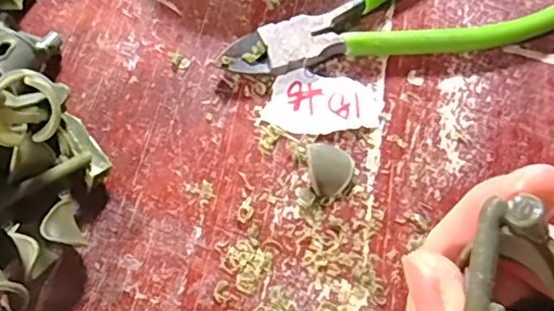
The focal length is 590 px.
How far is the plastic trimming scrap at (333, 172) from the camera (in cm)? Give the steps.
Edges: (328, 143), (328, 201)
True size ~ 2.2 cm
Size in pixels = 201 - 143 = 58 px
Distance = focal length * true size / size in pixels = 590 * 2.2 / 58 = 22.4 cm
